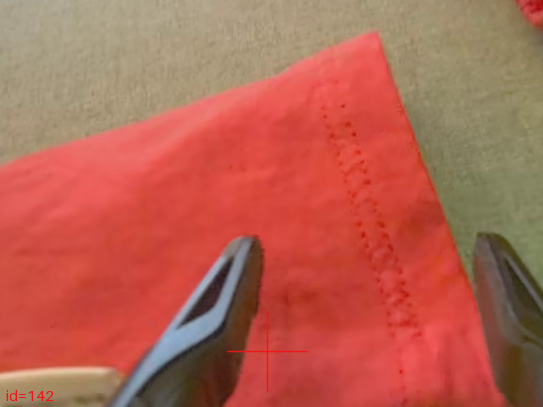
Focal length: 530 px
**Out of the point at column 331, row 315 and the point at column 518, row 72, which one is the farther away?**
The point at column 518, row 72.

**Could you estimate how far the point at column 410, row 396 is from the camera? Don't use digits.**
Nine centimetres.

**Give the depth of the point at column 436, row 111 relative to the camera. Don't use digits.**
Fifteen centimetres.

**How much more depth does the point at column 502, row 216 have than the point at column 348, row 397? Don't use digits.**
Three centimetres.

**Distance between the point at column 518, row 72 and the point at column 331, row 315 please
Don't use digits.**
Nine centimetres.

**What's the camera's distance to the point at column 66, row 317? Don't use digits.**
Thirteen centimetres.

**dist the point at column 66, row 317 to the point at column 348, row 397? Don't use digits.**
Seven centimetres.

